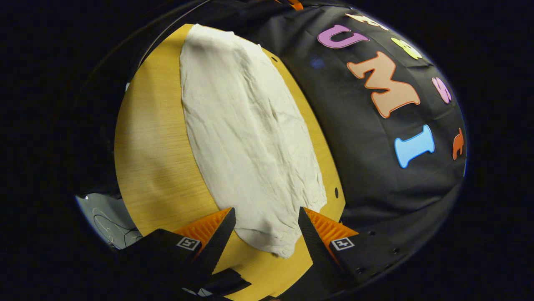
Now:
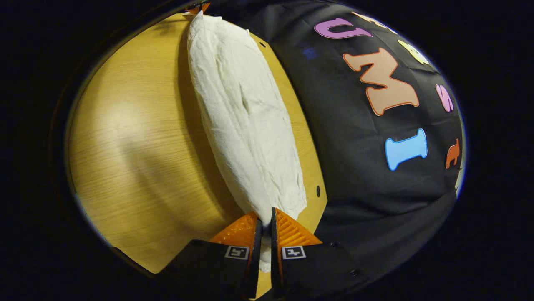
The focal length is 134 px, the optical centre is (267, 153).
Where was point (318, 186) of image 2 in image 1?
[336, 188]
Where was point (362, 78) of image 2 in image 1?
[366, 85]
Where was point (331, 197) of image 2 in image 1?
[349, 199]
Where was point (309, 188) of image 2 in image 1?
[328, 188]
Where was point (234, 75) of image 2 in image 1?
[262, 91]
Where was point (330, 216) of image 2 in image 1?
[349, 218]
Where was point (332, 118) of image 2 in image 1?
[344, 124]
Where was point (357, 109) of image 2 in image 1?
[365, 113]
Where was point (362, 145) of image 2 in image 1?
[373, 146]
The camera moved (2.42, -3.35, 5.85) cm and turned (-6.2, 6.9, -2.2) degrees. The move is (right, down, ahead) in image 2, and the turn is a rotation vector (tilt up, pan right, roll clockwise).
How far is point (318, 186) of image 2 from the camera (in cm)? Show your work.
Same point in image 1: (336, 188)
Lens distortion: too large to triangulate
Depth by eye ~ 58.9 cm
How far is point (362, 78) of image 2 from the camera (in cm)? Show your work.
Same point in image 1: (366, 85)
Lens distortion: too large to triangulate
Depth by eye ~ 41.3 cm
